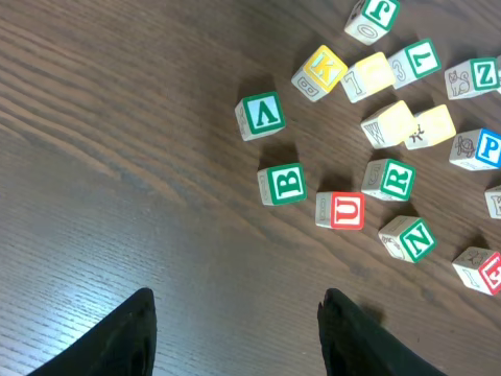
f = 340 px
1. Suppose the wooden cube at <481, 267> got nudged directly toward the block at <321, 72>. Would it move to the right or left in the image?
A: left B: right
A: left
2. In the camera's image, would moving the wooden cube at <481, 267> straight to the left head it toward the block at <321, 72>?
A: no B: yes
B: yes
